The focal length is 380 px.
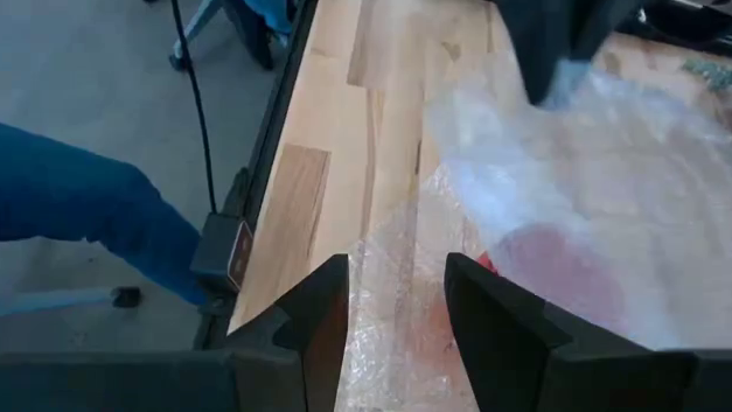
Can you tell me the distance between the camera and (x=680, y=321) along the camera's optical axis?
338 mm

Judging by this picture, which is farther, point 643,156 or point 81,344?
point 81,344

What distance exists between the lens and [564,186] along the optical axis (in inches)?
15.32

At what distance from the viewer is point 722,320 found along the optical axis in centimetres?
34.5

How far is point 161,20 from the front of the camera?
4.782ft

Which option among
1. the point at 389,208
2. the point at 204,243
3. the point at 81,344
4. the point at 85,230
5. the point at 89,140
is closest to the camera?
the point at 204,243

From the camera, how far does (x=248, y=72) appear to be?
142.0 cm

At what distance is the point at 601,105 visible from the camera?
0.454 meters

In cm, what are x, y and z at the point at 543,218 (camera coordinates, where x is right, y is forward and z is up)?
(17.2, 36.6, -1.2)

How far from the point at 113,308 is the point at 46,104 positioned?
74.2cm

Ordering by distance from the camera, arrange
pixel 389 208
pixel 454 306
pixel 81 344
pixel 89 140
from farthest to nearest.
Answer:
1. pixel 89 140
2. pixel 81 344
3. pixel 389 208
4. pixel 454 306

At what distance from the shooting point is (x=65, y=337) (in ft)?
3.086

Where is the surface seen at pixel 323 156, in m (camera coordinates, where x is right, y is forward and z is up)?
(-0.040, 0.360, 0.046)

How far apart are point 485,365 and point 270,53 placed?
156.8 centimetres

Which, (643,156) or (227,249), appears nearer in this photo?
(227,249)

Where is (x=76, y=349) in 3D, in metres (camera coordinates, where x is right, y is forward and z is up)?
(-0.722, 0.931, -0.358)

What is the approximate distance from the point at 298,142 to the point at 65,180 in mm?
405

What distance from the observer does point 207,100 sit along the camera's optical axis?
1330 mm

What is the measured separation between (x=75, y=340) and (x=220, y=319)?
943 mm

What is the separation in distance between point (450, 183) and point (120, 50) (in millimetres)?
1490

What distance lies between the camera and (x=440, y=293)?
31.6cm

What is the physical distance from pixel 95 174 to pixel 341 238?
467mm

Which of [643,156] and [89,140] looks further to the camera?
[89,140]
